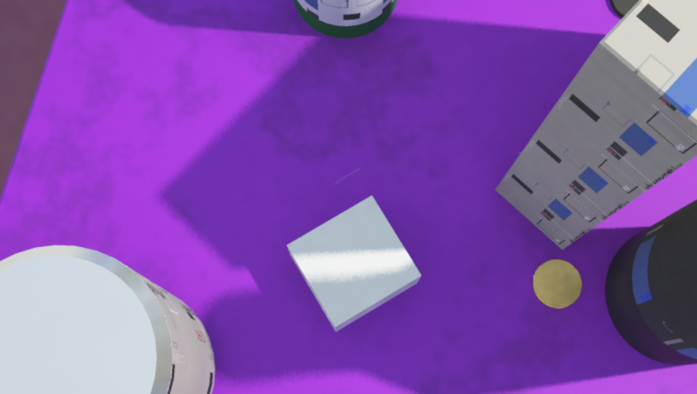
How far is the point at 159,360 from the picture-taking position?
0.971 feet

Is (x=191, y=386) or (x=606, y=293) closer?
(x=191, y=386)

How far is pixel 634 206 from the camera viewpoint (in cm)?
41.8

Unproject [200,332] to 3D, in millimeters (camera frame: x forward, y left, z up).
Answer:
(376, 58, -53)

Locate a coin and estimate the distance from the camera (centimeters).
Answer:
[556,283], 40.9 centimeters

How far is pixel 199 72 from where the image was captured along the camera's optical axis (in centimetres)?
43.0

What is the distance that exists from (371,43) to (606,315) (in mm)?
158

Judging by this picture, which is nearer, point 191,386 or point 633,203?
point 191,386

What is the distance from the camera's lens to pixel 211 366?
388mm

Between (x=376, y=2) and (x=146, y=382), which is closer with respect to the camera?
(x=146, y=382)

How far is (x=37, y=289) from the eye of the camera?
0.982 feet

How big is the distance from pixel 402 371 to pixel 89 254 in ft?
0.506

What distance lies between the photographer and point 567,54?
43.3 centimetres

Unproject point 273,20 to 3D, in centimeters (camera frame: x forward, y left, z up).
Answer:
(43.6, 3.4, 8.0)

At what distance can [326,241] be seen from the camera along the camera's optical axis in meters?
0.388

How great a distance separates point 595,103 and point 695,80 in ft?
0.120

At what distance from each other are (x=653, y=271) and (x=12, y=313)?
0.220m

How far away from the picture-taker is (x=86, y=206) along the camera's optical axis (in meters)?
0.417
